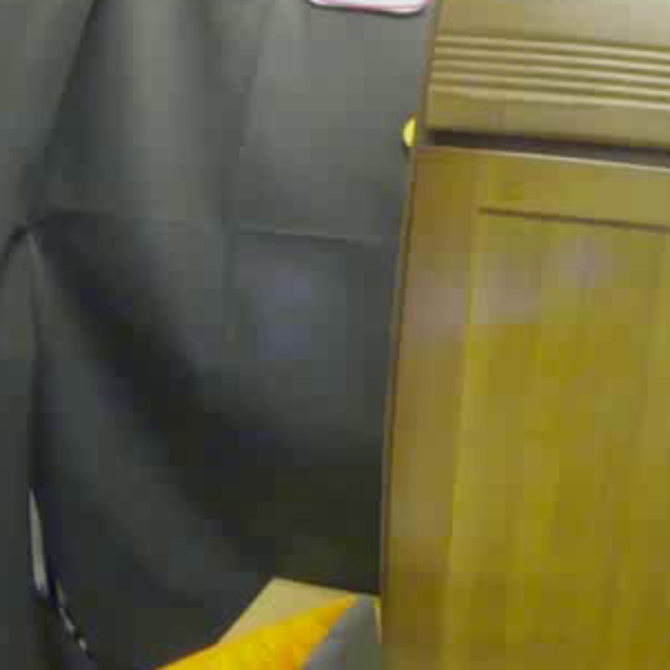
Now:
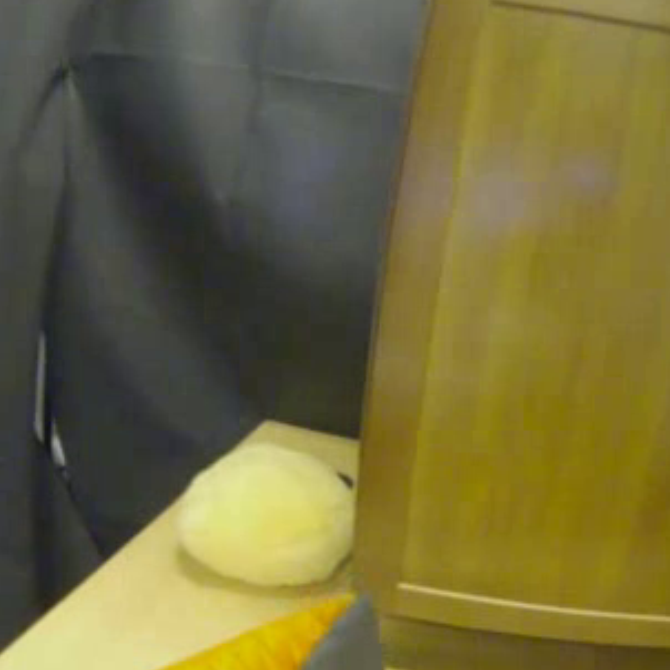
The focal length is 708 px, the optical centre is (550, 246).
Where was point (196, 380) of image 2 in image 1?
[197, 546]
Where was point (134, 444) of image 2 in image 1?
[138, 600]
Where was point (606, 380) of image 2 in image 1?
[647, 613]
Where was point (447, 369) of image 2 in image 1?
[469, 615]
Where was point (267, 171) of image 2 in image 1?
[248, 329]
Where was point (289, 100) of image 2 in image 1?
[265, 251]
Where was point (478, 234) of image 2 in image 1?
[489, 479]
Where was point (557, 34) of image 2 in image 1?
[562, 241]
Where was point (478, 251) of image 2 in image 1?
[491, 498]
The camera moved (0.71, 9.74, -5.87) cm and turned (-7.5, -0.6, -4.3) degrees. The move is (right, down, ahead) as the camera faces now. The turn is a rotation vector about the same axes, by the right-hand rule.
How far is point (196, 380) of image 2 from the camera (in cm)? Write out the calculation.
In image 1: (197, 546)
Lens distortion: too large to triangulate
Depth ≈ 94.7 cm
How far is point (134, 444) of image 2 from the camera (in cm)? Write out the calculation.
In image 1: (138, 600)
Lens distortion: too large to triangulate
Depth ≈ 92.1 cm
